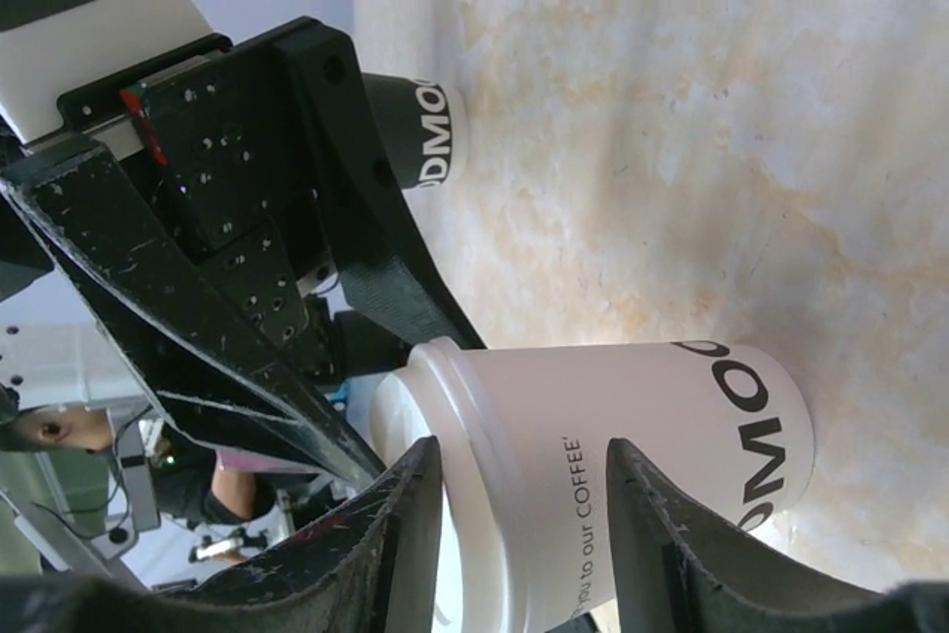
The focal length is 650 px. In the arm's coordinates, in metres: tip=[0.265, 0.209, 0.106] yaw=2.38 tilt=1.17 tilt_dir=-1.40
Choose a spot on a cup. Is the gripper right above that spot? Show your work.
Cup: at (661, 433)
Where the gripper would land: (530, 451)
Error right in the image ≈ -0.001 m
Error up in the image ≈ -0.004 m
Image right, in the arm's axes = (cos(yaw), sin(yaw)) = (cos(2.38), sin(2.38)) = (-0.724, 0.690)
Image up, in the arm's axes = (-sin(yaw), cos(yaw)) = (-0.690, -0.724)
Move = error right × image right + error up × image up = -0.001 × (-0.724, 0.690) + (-0.004) × (-0.690, -0.724) = (0.003, 0.002) m
Goal = tip + move = (0.265, 0.209) + (0.003, 0.002) = (0.268, 0.211) m
Distance to move = √(0.003² + 0.002²) = 0.004 m
Lined up (within 0.02 m)? 0.004 < 0.02, so yes
